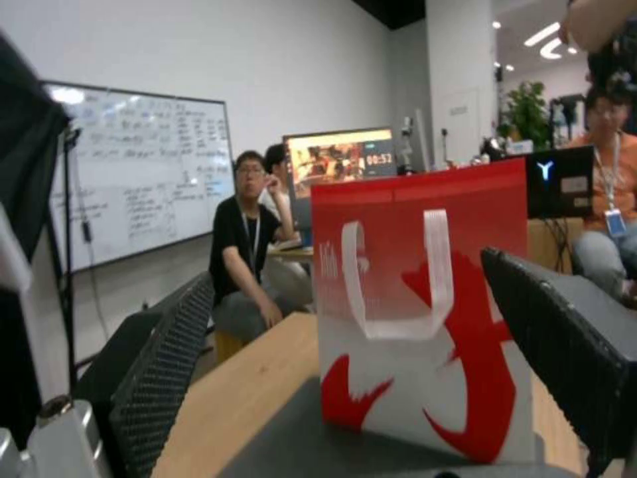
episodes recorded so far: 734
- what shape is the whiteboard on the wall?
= rectangular
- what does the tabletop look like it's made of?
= light wood
- Compare the depth of the surface at (418, 414) and the surface at (288, 74); which is closer to the camera?
= surface at (418, 414)
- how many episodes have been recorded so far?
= 734 episodes
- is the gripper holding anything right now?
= no, the jaws are open around the bag
- What is the true 3D distance from the takeout bag @ (424, 312) to the surface at (90, 186) in m? Leave out the unit.
= 2.41
- Judge whether the takeout bag @ (424, 312) lies more than 0.2 metres away from the camera. (Y/N)
= Y
- What's the distance to the surface at (73, 160) from the camera position in m? Leave out the unit.
= 2.05
